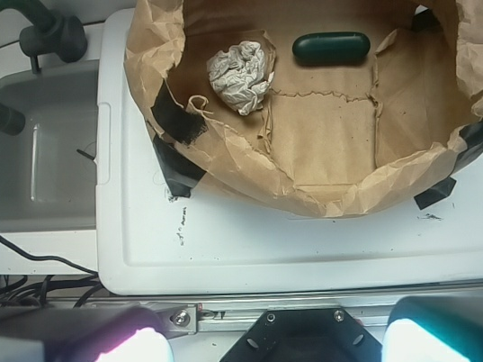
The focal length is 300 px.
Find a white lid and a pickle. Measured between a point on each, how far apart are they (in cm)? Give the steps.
White lid: pixel (308, 242), depth ≈ 28.2 cm
Pickle: pixel (330, 48), depth ≈ 27.7 cm
Offset across the image ≈ 18.7 cm
Depth offset = 28.2 − 27.7 = 0.5 cm
Straight-line distance = √(offset across the image² + depth offset²) = √(18.7² + 0.5²) = 18.7 cm
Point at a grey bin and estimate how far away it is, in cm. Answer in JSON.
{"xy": [38, 153], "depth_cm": 37.3}
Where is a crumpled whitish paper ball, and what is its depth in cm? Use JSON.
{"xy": [239, 75], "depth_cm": 25.6}
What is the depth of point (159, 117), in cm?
16.9
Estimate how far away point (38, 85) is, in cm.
33.0
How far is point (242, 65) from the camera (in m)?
0.261
